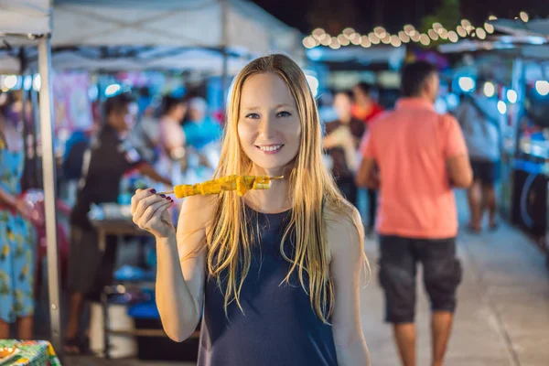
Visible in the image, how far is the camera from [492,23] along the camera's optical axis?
424 centimetres

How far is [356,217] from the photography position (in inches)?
92.4

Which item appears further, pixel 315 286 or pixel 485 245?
pixel 485 245

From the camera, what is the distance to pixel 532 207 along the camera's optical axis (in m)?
10.5

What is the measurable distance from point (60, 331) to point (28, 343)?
0.92 m

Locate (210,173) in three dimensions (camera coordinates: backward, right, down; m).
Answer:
(-8.11, -0.72, -0.11)

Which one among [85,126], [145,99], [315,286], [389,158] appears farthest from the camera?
[145,99]

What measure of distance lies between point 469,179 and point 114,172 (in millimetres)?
3242

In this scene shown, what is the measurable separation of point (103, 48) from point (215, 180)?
7.38m

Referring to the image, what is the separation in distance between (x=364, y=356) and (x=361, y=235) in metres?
0.39

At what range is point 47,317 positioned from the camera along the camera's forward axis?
7152mm

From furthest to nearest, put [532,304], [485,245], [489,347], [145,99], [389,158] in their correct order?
[145,99], [485,245], [532,304], [489,347], [389,158]

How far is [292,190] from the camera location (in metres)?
2.34

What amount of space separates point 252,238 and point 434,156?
293 cm

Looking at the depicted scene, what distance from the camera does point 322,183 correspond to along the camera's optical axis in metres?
2.35

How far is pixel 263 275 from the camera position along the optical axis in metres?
2.23

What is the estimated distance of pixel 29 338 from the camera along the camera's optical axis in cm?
570

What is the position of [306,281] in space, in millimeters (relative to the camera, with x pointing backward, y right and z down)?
(-2227, 101, 307)

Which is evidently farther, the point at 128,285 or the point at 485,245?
the point at 485,245

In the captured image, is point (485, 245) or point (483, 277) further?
point (485, 245)

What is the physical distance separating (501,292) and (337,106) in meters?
3.71

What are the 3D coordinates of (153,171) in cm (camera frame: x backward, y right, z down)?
(-668, -113, -11)

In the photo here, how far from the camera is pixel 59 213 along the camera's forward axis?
808cm
